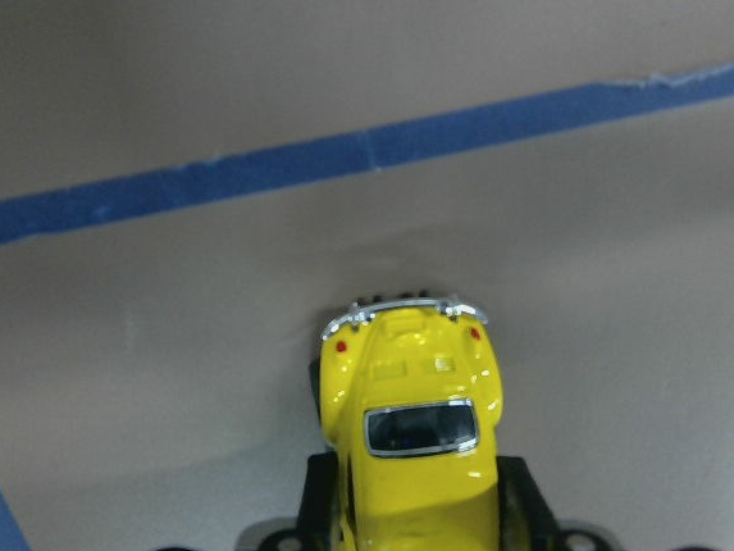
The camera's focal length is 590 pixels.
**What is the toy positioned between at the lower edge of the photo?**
The toy is between the two dark fingers of the gripper.

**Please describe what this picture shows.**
The picture shows a yellow toy car between dark gripper fingers, above a plain greyish surface marked with strips of blue tape.

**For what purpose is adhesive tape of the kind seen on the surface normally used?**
Masking or marking surfaces

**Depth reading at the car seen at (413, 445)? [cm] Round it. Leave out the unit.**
14

